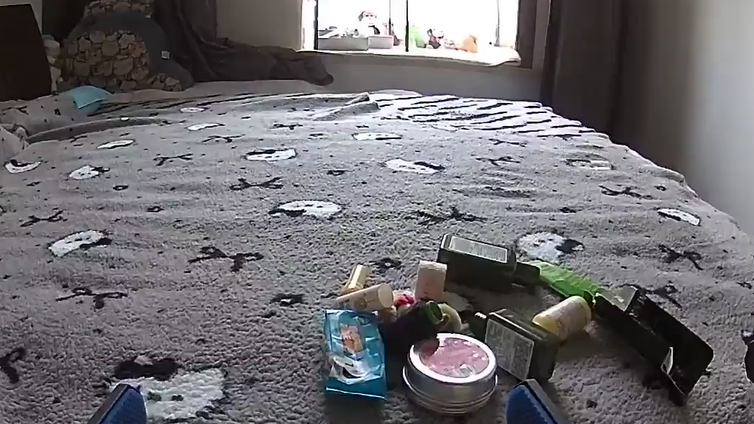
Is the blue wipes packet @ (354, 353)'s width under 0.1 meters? Yes
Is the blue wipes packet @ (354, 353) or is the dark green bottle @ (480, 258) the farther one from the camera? dark green bottle
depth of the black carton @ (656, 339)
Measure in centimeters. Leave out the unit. 28
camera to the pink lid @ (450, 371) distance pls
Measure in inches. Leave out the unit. 11
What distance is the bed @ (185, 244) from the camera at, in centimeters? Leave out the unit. 51
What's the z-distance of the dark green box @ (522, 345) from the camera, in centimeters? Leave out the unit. 30
